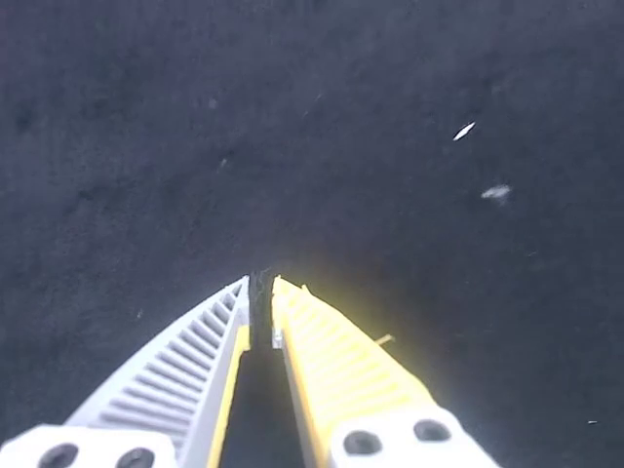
Prompt: Say whether point [306, 155] is located less than 40 cm from the camera that shot this. Write 1 for yes and 0 for no.
Response: 1

Prompt: how far away is point [374, 146] from point [159, 98]
Response: As the crow flies, point [159, 98] to point [374, 146] is 7.5 cm.

Prompt: Let me know the depth of point [118, 105].
Response: In this image, the depth of point [118, 105] is roughly 13.7 cm.

